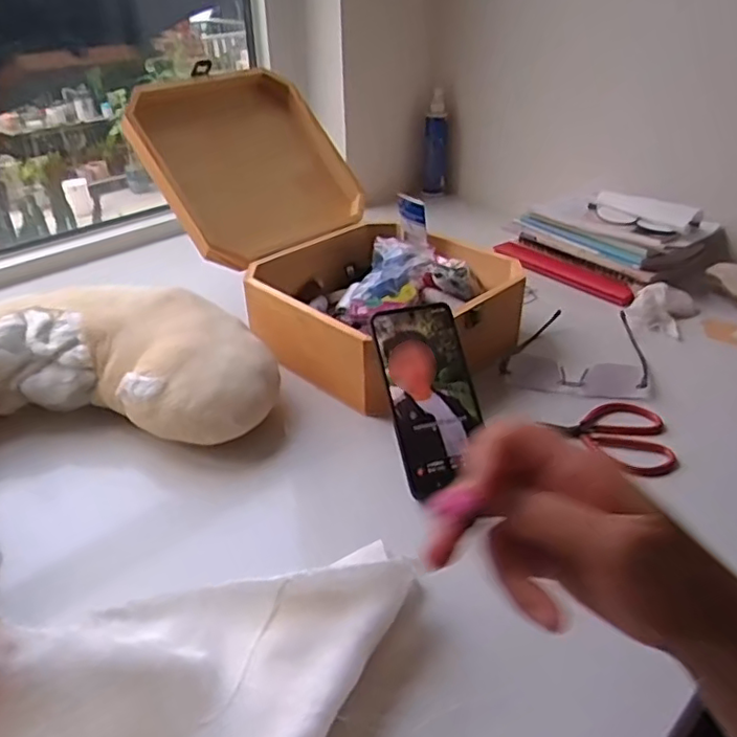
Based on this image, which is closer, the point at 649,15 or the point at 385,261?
the point at 385,261

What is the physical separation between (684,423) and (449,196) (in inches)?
24.72

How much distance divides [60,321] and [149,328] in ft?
0.272

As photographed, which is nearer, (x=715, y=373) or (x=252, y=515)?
(x=252, y=515)

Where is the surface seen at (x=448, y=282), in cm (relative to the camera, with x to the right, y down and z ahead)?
(9.2, -9.9, 72.7)

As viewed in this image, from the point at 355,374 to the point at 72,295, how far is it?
0.303m

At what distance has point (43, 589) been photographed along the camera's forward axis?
0.547 m

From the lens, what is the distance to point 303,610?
0.389 m

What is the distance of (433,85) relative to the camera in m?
1.078

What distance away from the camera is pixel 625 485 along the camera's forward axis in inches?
10.35

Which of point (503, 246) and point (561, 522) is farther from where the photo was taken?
point (503, 246)

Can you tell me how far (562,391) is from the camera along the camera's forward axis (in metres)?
0.643

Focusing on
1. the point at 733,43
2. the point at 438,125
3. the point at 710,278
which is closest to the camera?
the point at 733,43

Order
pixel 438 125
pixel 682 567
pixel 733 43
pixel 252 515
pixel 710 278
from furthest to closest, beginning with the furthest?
1. pixel 438 125
2. pixel 710 278
3. pixel 733 43
4. pixel 252 515
5. pixel 682 567

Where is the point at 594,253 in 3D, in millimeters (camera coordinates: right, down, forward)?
(300, -153, 843)

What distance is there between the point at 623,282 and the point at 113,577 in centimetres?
67.5

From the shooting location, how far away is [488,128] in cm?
106.9

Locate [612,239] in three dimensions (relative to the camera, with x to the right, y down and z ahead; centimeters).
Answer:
(32.0, -16.9, 82.8)

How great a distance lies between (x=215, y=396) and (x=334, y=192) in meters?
0.408

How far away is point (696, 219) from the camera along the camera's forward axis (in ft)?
2.732

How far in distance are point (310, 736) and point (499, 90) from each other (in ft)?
3.173

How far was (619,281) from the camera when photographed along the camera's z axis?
81.4cm

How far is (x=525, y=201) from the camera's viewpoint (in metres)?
1.085
